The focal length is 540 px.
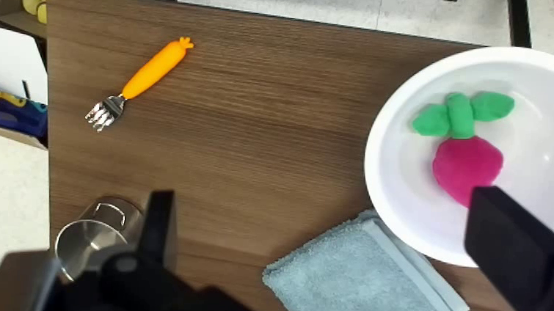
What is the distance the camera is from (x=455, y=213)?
53.8cm

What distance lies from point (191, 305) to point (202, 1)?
3.716ft

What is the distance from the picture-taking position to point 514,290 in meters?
0.144

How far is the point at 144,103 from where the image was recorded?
0.581 m

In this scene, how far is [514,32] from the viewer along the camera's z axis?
0.953m

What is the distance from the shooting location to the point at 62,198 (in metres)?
0.644

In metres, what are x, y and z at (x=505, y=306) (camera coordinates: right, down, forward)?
(0.244, 0.162, 0.603)

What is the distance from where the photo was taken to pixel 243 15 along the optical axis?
52.7 cm

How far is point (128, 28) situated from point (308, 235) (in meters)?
0.300

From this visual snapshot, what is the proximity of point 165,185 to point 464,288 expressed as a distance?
1.145ft

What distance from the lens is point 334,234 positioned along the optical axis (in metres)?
0.571

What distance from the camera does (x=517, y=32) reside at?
948 mm

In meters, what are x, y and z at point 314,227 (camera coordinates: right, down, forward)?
(0.041, 0.080, 0.612)

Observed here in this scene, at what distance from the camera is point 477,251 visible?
0.539ft

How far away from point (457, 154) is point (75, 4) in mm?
409

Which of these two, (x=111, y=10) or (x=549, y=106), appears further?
(x=111, y=10)

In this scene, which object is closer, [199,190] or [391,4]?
[199,190]

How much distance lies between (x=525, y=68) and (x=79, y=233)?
0.464 meters

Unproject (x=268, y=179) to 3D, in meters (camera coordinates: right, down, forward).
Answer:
(-0.011, 0.026, 0.596)

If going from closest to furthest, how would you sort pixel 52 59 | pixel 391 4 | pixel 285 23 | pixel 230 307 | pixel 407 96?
pixel 230 307
pixel 407 96
pixel 285 23
pixel 52 59
pixel 391 4

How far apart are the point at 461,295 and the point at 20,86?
3.109 ft

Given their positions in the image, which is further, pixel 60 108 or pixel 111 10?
pixel 60 108

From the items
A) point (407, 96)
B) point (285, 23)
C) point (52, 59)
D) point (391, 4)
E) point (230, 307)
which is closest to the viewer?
point (230, 307)
